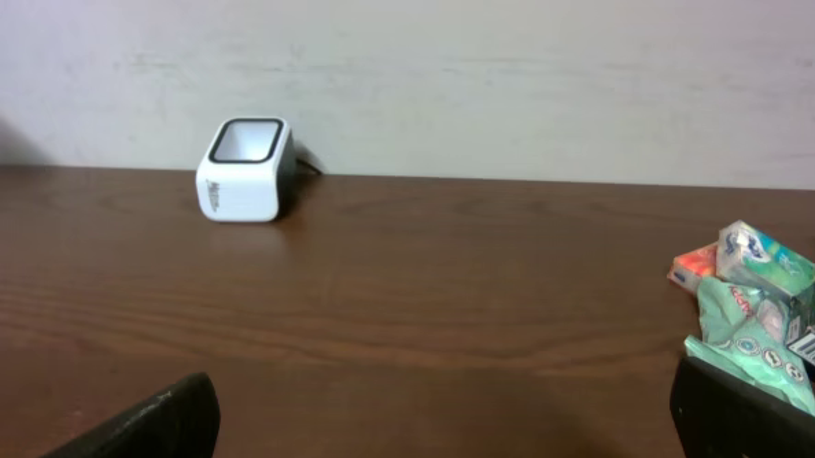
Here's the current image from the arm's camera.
Do we move right or left to line up with the black-and-white barcode label?
[A] left
[B] right
Answer: [B]
How big is the sideways gap from the hand to the teal packet at (745, 317), and which way?
[A] left: 0.220 m
[B] right: 0.220 m
Answer: [B]
Is the target, the white barcode scanner, left or right of where the fingers are?
[A] left
[B] right
Answer: [A]
From the camera, how far is the teal packet at (745, 317)?
[A] 0.526 m
[B] 0.881 m
[C] 0.188 m
[D] 0.314 m
Answer: [D]
By how much should the gripper move forward to bring its tips level with the white barcode scanner?
[A] 0.822 m
[B] 0.384 m
[C] 0.179 m
[D] 0.084 m
Answer: [B]
So how far away from us is the black-and-white barcode label in this picture?
[A] 0.180 m
[B] 0.281 m
Answer: [B]
